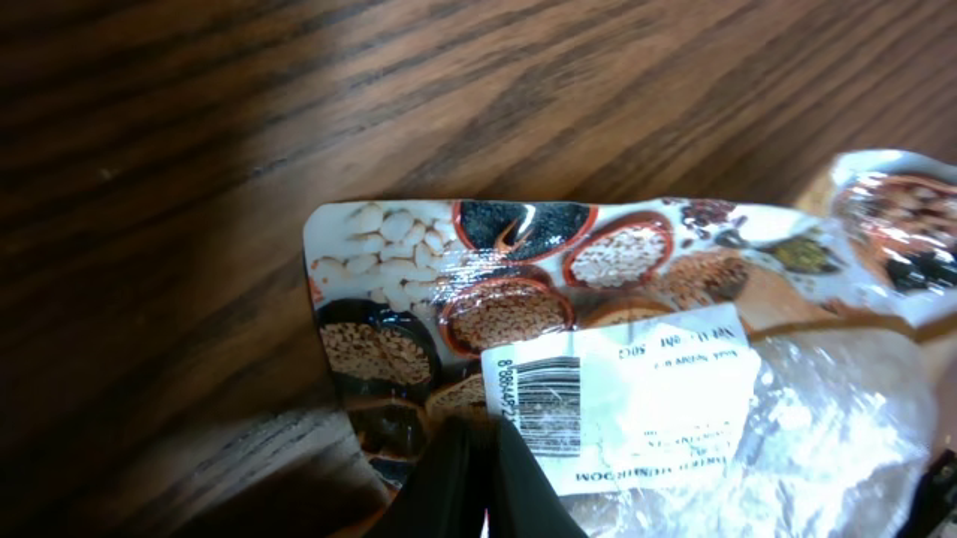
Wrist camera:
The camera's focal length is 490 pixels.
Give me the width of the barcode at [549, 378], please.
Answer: The real-world width of the barcode at [549, 378] is close to 1.1 cm.
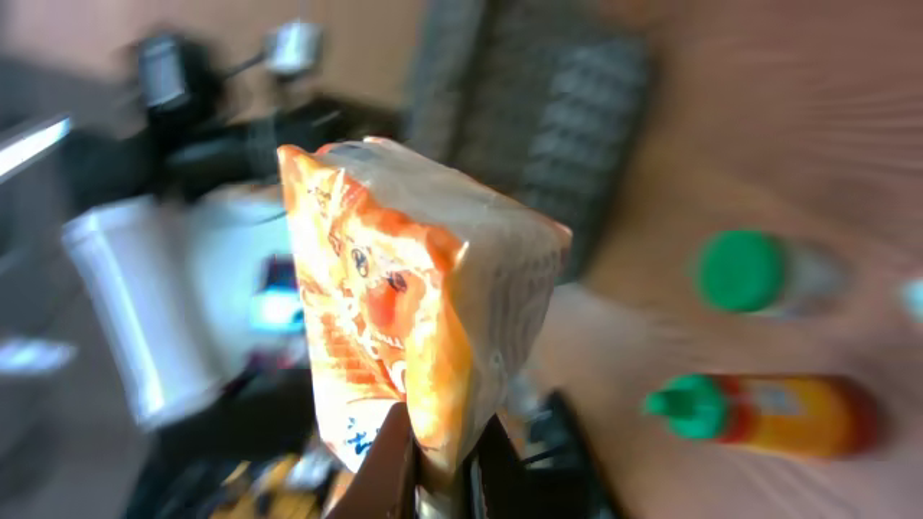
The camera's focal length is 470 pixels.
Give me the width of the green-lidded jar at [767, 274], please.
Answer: The real-world width of the green-lidded jar at [767, 274] is close to 6.2 cm.
